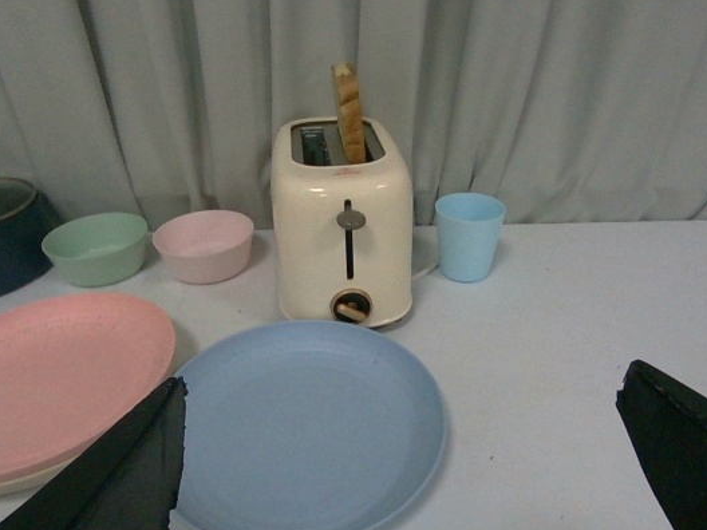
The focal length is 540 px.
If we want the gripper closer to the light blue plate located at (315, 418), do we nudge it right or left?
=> Left
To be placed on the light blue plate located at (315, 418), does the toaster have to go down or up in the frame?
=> Down
